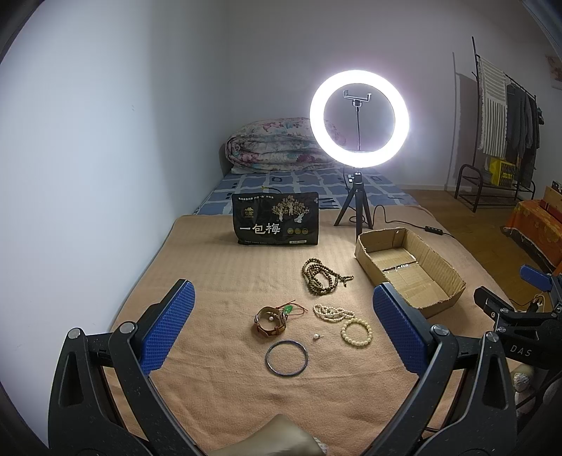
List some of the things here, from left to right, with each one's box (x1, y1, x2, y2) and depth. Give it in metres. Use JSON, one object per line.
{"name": "floral quilt", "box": [226, 117, 346, 174], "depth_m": 1.235}
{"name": "black snack bag", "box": [232, 192, 319, 245], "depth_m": 0.581}
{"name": "brown bracelet", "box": [254, 306, 288, 337], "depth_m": 0.371}
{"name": "brown bead necklace", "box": [302, 258, 354, 295], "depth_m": 0.498}
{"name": "ring light", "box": [310, 70, 409, 168], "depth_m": 0.525}
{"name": "white bead bracelet", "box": [313, 304, 355, 322], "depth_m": 0.373}
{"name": "cardboard box", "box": [355, 228, 466, 318], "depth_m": 0.501}

